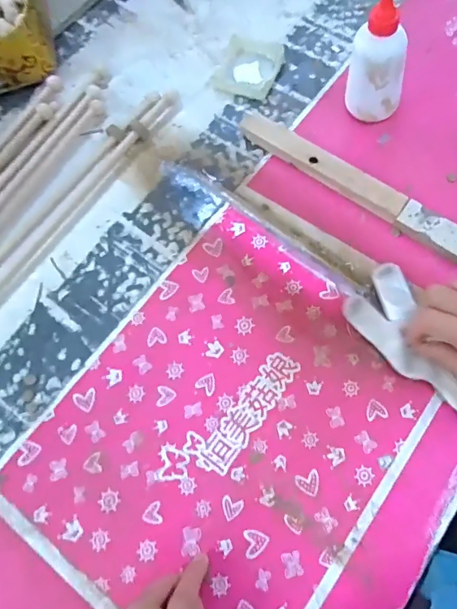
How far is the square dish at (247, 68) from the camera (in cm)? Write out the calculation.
Edge pixels: (261, 40), (233, 95)
Actual size ≈ 7.7 cm
Size in pixels = √((261 - 233)² + (95 - 40)²) = 62 px
Focal length ≈ 460 px
Distance from the camera = focal length × actual size / size in pixels = 460 × 7.7 / 62 = 57.1 cm
